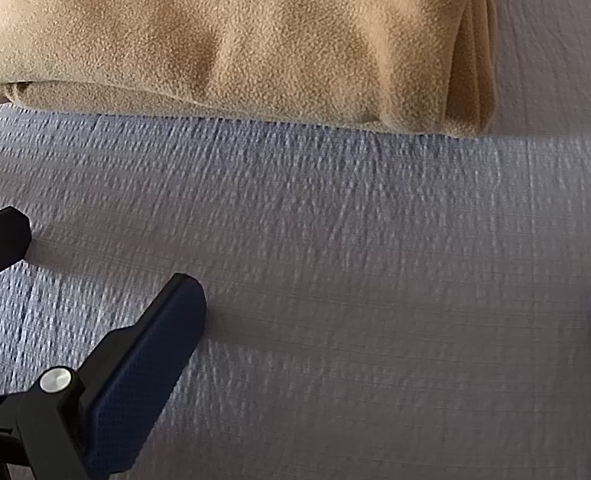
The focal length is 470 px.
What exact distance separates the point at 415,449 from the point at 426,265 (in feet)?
0.162

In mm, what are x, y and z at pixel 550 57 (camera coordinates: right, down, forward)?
(90, -64, 141)

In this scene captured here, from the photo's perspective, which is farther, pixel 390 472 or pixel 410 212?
pixel 410 212

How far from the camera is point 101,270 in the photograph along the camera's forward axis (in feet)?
0.463

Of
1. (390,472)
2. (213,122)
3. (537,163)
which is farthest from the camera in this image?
(213,122)

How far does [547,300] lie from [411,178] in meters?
0.053

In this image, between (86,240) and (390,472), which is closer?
(390,472)

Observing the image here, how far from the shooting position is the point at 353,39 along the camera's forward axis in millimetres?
106

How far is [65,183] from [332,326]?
10.9 cm

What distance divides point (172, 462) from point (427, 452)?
6.6 cm

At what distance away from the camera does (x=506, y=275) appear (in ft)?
0.383

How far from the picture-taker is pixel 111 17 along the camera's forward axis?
0.413 feet

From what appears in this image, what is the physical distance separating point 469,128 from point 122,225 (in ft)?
0.362

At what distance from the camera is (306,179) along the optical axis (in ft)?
0.461

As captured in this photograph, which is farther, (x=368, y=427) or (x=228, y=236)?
(x=228, y=236)

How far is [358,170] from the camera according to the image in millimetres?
138

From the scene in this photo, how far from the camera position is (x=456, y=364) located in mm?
111

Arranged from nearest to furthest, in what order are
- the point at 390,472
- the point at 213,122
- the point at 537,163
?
1. the point at 390,472
2. the point at 537,163
3. the point at 213,122

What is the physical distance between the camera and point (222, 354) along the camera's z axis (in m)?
0.124

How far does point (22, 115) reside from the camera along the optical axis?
181mm

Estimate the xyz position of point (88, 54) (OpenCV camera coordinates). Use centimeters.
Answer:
(-6.5, -5.1, 12.5)

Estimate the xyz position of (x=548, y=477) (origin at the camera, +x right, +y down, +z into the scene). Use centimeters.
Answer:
(5.7, 6.3, 9.4)

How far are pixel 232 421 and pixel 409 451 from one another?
0.045 m
